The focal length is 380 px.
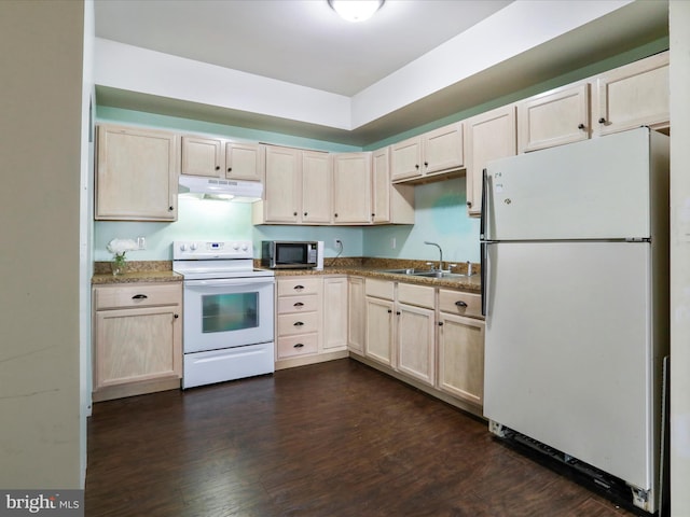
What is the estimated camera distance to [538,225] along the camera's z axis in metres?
2.00

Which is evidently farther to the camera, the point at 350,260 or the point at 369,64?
the point at 350,260

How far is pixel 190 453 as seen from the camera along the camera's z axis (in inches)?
82.1

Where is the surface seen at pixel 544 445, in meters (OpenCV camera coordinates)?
(1.11, 1.04, 2.09)

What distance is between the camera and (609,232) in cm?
173

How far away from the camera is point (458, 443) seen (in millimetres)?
2217

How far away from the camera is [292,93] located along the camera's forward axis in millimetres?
3703

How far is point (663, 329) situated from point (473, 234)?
1.71 meters

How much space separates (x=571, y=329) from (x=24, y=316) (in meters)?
2.18

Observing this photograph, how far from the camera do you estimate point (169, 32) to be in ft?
9.19

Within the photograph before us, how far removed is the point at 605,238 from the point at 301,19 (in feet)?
7.71

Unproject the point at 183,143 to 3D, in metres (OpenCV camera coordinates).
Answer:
(-1.43, -1.02, 3.34)

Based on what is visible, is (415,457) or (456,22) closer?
(415,457)

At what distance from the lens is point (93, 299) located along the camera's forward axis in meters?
2.74

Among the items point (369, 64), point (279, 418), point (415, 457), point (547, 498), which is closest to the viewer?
point (547, 498)

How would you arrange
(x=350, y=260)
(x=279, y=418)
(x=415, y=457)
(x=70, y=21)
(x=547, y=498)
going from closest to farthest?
(x=70, y=21)
(x=547, y=498)
(x=415, y=457)
(x=279, y=418)
(x=350, y=260)

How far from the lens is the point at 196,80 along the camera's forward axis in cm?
325

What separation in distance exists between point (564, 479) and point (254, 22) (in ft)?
11.0

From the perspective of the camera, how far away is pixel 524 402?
6.81 feet

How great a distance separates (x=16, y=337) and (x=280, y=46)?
9.06ft

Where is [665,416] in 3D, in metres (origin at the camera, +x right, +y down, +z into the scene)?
(1.38, 0.68, 1.62)

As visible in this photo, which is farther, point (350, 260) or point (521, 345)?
point (350, 260)

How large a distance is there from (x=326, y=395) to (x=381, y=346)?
0.71m
